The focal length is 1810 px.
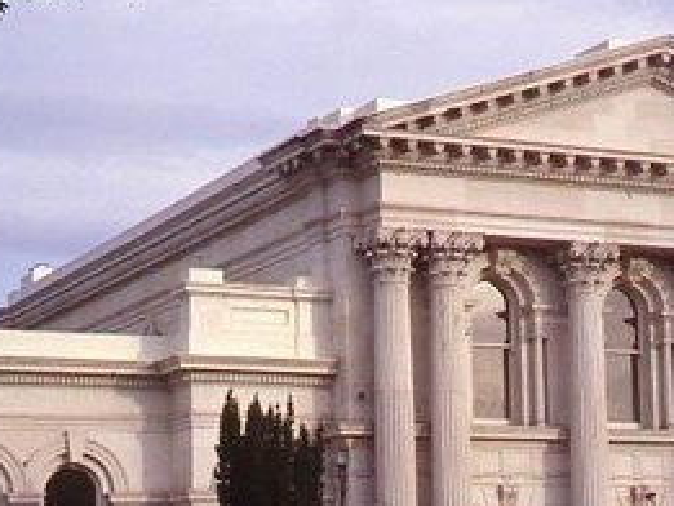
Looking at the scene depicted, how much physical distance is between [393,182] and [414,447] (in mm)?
4499

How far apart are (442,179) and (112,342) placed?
20.6ft

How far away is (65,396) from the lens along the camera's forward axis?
98.8 ft

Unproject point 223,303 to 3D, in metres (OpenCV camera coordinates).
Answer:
(-1.93, 0.86, 30.74)

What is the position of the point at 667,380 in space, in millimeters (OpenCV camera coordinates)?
(6124, 2366, 33372)

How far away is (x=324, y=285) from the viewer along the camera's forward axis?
31.5 metres

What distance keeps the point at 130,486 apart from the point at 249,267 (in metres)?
5.70

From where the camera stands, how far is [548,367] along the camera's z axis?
3252 cm

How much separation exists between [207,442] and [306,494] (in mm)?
4290

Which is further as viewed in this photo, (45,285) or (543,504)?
(45,285)

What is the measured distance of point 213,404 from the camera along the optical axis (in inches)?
1187

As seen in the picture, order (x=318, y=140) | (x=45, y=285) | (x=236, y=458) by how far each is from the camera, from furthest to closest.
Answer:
1. (x=45, y=285)
2. (x=318, y=140)
3. (x=236, y=458)

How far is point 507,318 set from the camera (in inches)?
1291

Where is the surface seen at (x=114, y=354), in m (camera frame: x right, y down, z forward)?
(-3.73, 1.71, 30.44)

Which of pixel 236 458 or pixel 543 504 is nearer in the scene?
pixel 236 458

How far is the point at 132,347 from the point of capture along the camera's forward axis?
30725 millimetres

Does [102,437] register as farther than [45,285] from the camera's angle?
No

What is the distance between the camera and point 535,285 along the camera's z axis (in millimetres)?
32595

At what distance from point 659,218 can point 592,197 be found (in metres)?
1.43

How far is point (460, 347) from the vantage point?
101 ft

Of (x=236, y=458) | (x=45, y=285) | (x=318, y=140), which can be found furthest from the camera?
(x=45, y=285)

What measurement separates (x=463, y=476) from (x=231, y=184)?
7546mm

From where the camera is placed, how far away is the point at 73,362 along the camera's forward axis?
30.0 meters
